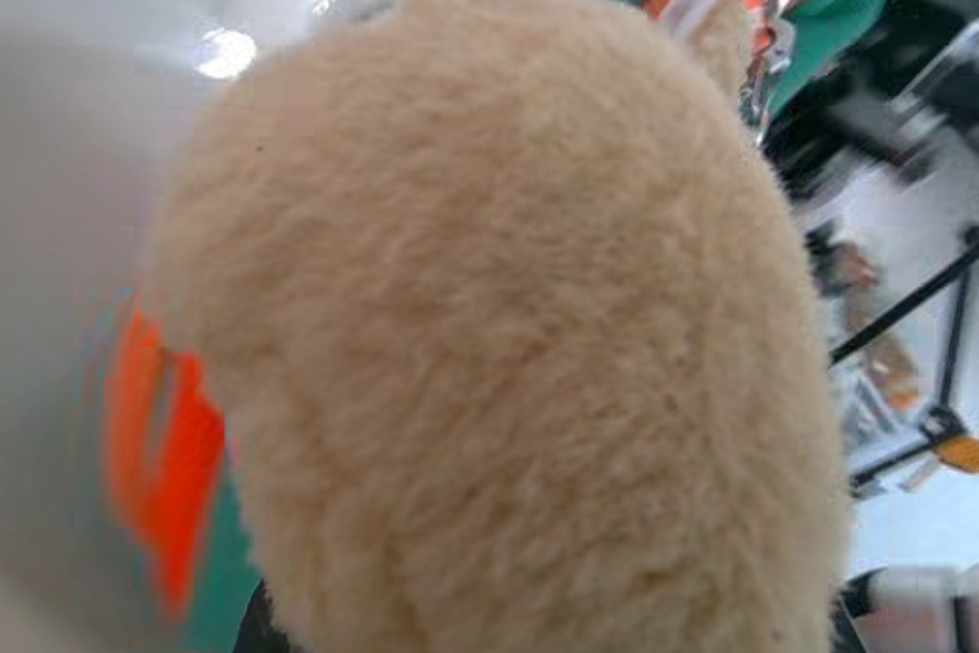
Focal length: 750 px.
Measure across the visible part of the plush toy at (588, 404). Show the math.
Real span ≈ 5.0 cm
Edge pixels: (241, 498), (822, 341)
Span in the image = √((822 − 241)² + (498 − 341)²) = 602 px
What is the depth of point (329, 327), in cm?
5.8
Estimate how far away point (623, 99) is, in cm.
6.0
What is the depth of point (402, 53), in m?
0.061
